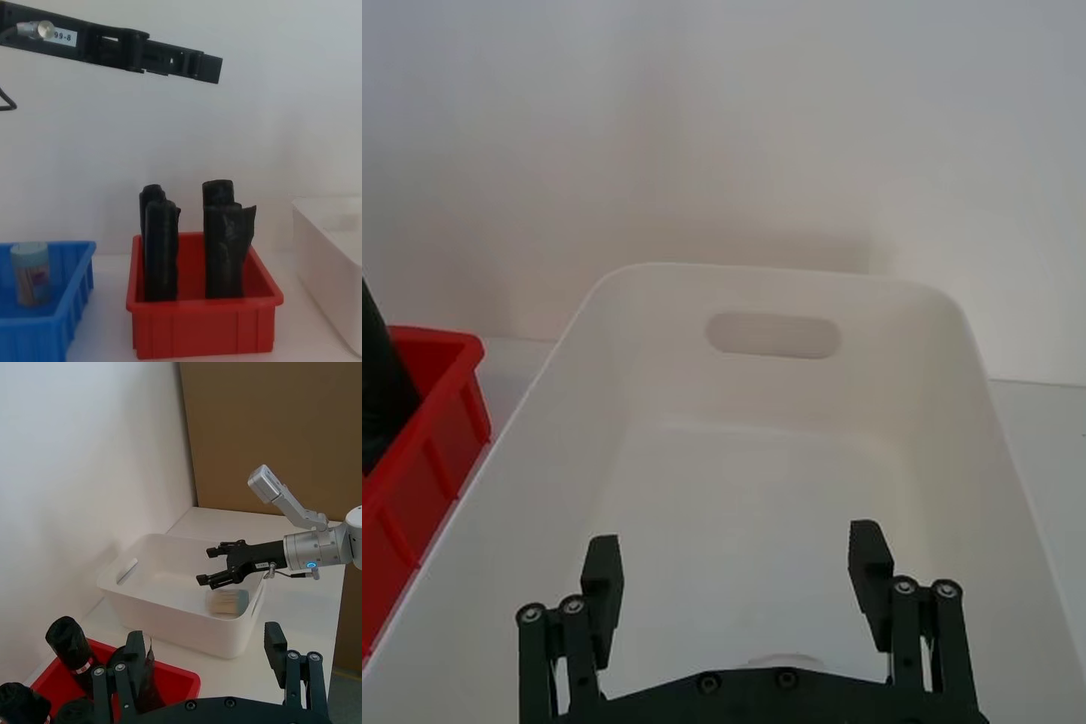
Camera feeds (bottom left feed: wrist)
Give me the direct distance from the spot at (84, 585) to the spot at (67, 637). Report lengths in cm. Approximately 25.4 cm
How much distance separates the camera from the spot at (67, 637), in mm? Approximately 412 mm
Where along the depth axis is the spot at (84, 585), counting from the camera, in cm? Approximately 65.7 cm
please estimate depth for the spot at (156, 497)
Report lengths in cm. Approximately 83.8 cm
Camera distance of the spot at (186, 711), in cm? Approximately 13.5 cm
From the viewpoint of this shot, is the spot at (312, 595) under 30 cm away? Nope
